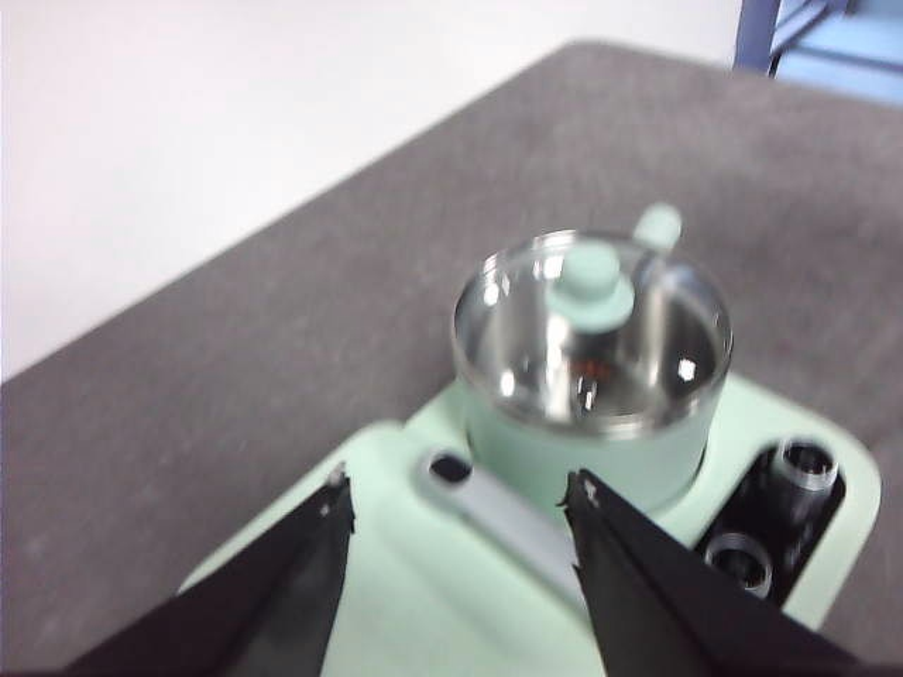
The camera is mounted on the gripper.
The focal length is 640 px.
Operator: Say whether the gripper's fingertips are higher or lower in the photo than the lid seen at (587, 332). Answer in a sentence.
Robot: The gripper's fingertips are lower in the photo.
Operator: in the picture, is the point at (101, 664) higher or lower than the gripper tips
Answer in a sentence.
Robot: The point at (101, 664) is lower in the picture.
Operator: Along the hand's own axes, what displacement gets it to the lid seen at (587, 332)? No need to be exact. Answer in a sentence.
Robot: Move 7 cm to the right, 5 cm down and 23 cm forward.
